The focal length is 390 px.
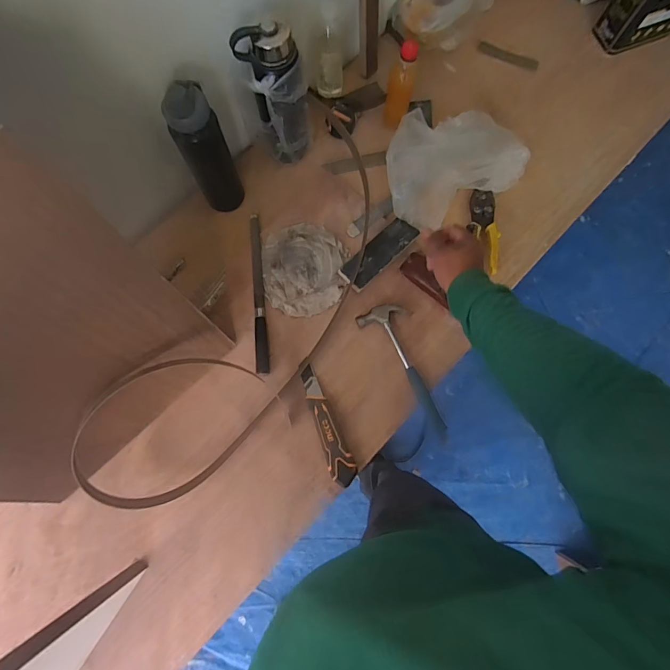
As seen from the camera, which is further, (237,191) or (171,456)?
(237,191)

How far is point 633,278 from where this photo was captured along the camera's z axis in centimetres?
142.1

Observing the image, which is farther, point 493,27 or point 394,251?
point 493,27

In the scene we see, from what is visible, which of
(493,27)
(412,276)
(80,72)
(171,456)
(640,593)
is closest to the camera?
(640,593)

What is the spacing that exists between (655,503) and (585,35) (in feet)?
3.58

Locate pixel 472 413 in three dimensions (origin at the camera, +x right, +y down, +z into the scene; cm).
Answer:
(45.4, 25.9, 129.5)

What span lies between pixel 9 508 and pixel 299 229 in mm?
716

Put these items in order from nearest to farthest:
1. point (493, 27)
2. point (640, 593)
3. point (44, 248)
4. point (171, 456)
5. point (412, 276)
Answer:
point (640, 593)
point (44, 248)
point (171, 456)
point (412, 276)
point (493, 27)

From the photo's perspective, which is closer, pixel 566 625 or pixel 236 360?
pixel 566 625

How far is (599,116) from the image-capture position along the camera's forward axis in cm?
82.9

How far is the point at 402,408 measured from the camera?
711 mm

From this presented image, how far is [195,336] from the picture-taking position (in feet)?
2.11

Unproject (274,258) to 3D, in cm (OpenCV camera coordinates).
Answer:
(-11.9, -15.1, 77.4)

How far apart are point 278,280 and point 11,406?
44.3 cm

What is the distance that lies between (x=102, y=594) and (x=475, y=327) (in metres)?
0.61

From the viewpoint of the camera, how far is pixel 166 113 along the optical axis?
1.907 ft

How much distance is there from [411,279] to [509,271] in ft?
0.67

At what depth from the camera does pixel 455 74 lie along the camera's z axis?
2.905 feet

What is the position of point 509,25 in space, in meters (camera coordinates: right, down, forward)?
(0.406, -0.721, 0.913)

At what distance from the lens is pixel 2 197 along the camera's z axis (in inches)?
13.67

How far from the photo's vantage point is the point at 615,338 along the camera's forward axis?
1.38m

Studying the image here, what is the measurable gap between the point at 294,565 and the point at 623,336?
4.452 ft

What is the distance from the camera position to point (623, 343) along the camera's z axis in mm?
1371
